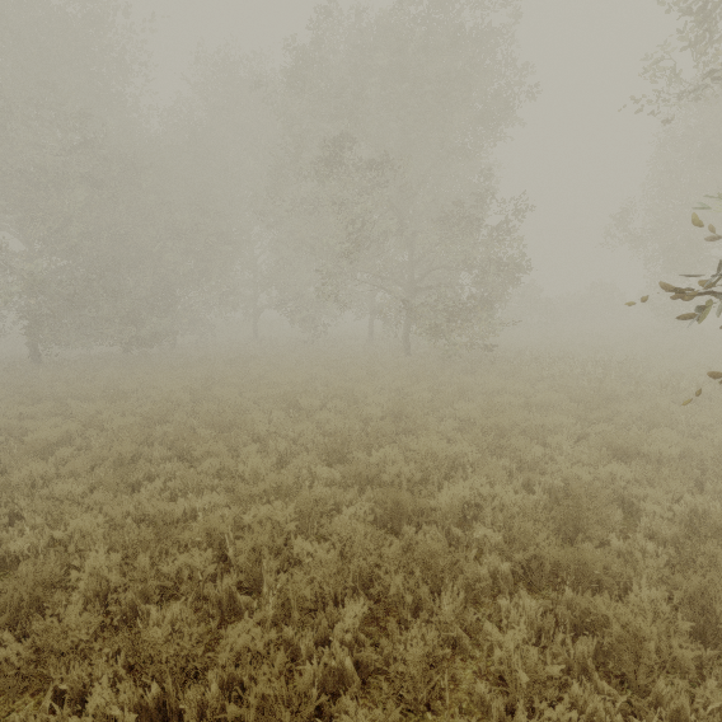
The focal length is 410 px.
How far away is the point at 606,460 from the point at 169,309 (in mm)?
24814

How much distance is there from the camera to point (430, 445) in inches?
279

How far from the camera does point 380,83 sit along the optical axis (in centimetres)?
1628

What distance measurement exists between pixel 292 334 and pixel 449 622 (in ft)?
101

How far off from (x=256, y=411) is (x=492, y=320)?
9770mm

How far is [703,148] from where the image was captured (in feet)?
57.7

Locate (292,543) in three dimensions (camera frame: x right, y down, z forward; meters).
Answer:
(-0.79, 2.10, 4.65)

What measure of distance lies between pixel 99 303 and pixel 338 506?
17829 millimetres

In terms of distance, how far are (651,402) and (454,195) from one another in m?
12.8

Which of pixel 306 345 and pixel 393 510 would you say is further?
pixel 306 345

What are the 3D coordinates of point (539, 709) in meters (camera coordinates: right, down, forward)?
(1.28, 2.51, 2.96)

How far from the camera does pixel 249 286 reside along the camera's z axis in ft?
111

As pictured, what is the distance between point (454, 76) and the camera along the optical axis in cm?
1484

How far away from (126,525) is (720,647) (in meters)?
6.33

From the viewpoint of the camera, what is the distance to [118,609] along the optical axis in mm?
3955

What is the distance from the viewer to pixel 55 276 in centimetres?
1951

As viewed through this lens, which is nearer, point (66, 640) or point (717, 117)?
point (66, 640)

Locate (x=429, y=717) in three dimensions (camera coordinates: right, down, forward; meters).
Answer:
(0.51, 2.71, 3.11)

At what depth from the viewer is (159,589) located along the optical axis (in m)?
4.32

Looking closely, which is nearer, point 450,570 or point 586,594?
point 586,594

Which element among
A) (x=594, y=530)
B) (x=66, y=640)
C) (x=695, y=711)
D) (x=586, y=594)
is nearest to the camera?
(x=695, y=711)

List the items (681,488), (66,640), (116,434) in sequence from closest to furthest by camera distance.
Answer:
(66,640) < (681,488) < (116,434)

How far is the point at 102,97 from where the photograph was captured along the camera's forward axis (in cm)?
2013
